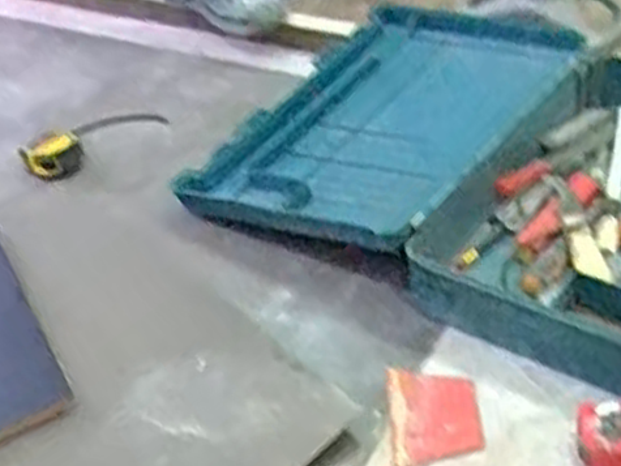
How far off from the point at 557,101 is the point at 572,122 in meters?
0.033

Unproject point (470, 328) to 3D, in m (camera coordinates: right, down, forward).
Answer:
(0.168, 0.100, 1.005)

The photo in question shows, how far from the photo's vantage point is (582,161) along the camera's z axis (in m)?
1.167

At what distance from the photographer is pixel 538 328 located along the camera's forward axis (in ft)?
3.120

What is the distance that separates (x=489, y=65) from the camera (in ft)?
4.282

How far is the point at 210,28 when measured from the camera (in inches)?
62.07

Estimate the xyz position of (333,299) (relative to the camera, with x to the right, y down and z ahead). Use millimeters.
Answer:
(25, 72, 1050)

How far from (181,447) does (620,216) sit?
0.560 meters

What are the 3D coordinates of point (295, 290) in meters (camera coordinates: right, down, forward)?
(-0.016, 0.063, 1.060)

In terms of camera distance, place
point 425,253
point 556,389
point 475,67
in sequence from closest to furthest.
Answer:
1. point 556,389
2. point 425,253
3. point 475,67

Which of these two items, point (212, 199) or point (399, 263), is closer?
point (399, 263)

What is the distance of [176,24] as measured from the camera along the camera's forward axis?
157.4 centimetres

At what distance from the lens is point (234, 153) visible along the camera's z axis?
1.235 meters

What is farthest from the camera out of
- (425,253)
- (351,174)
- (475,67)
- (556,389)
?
(475,67)

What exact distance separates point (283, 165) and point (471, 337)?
0.368 metres

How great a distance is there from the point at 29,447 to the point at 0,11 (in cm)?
91.5

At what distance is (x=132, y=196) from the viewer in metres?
1.251

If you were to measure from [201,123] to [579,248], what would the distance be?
59.3 centimetres

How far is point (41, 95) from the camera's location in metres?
1.408

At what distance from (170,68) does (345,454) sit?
2.769ft

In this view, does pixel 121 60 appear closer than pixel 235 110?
No

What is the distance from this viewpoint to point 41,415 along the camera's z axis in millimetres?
949

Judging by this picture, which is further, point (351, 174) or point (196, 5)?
point (196, 5)
